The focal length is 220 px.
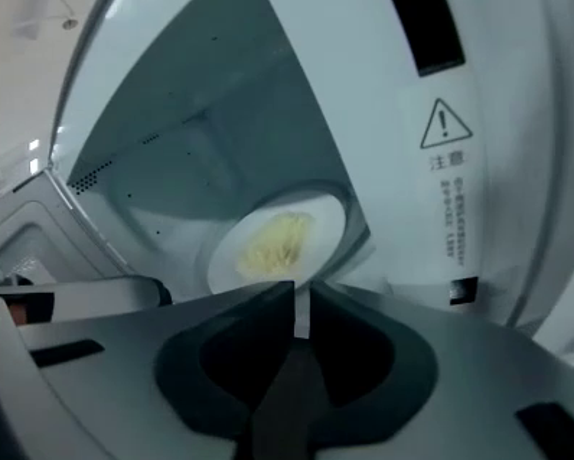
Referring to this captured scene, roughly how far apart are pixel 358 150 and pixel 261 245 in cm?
19.2

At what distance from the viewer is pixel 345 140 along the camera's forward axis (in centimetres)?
5.7

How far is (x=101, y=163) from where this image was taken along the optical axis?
0.674ft

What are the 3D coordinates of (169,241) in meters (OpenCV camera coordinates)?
(-0.175, 0.022, 0.312)

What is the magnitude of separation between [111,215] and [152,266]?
0.086m

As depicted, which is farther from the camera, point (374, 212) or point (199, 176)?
point (199, 176)

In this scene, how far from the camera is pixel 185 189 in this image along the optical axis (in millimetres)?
342

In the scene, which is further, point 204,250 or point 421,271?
point 204,250

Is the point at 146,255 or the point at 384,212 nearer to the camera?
the point at 384,212

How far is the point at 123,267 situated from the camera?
0.253 m

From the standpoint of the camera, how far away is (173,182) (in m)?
0.324

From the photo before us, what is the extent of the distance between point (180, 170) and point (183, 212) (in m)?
0.070

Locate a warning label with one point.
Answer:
[444, 156]

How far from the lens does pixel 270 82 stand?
0.833 feet

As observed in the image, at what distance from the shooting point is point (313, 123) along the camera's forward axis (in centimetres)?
27.7

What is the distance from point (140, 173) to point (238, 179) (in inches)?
7.05

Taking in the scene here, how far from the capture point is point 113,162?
0.227 meters

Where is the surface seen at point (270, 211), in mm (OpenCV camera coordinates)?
(-22, -24, 281)
